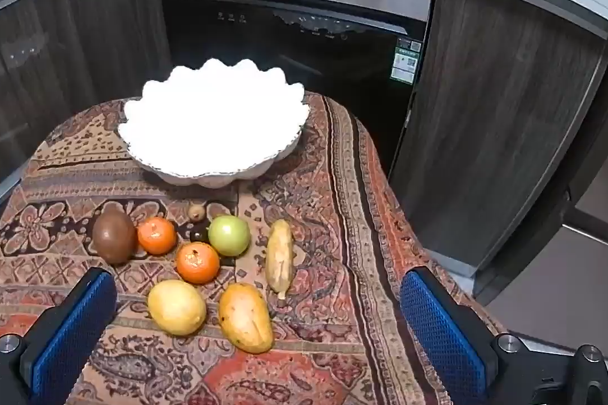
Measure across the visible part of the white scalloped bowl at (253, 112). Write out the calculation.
Actual size ≈ 27.5 cm
Opposite edges: (126, 144), (302, 100)
Size in pixels = √((302 - 126)² + (144 - 100)²) = 181 px
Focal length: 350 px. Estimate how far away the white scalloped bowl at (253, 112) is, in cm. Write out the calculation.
Depth = focal length × actual size / size in pixels = 350 × 27.5 / 181 = 53.2 cm
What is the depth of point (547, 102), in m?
0.439
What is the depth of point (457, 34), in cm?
47.1
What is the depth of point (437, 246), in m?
0.805
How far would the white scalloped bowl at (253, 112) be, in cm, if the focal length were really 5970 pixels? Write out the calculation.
Depth = focal length × actual size / size in pixels = 5970 × 27.5 / 181 = 907.0 cm
